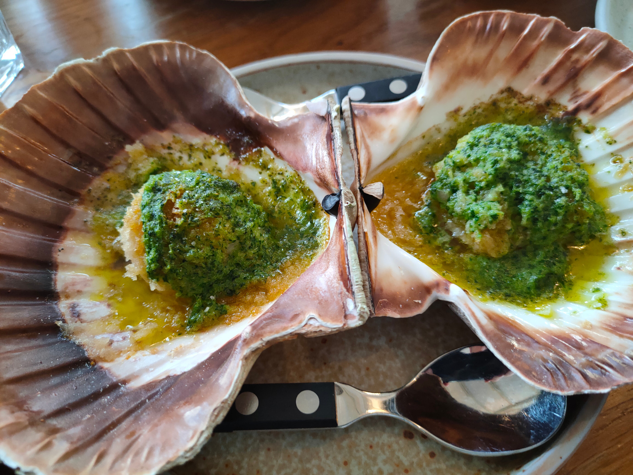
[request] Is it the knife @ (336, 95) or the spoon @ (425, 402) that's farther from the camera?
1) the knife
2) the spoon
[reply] 1
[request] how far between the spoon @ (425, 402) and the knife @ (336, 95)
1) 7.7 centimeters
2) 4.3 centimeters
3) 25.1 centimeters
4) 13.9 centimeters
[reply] 4
